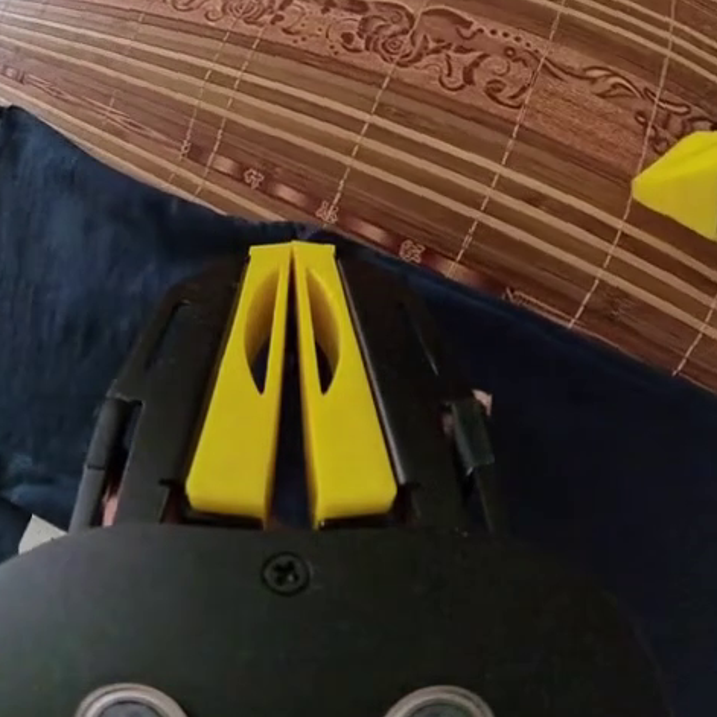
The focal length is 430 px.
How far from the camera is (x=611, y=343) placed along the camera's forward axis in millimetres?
189

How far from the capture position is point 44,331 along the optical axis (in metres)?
0.21

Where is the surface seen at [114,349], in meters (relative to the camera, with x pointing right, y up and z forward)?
(-0.130, 0.000, 0.209)

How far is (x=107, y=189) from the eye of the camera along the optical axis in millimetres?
215

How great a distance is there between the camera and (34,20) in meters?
0.21

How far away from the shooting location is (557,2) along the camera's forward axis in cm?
16.7

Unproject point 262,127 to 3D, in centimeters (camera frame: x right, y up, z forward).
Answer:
(-5.0, 12.3, 20.3)

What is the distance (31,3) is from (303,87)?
0.30 meters

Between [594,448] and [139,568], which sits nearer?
[139,568]

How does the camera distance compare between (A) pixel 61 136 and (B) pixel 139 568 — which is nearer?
(B) pixel 139 568

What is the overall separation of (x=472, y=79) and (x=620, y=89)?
7.8cm

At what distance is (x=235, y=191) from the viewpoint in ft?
0.71

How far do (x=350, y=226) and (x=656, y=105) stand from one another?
173 mm

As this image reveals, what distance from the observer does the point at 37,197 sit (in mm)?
218

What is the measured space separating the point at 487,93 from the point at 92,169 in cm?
24.0

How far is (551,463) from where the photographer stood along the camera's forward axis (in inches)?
7.53

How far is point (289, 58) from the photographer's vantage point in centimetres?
19.0

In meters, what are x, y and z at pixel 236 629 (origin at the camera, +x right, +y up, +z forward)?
(-0.013, -0.036, 0.049)

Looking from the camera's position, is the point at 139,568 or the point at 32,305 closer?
the point at 139,568

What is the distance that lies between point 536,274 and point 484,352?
0.04 metres

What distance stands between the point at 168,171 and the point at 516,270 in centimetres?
20.4
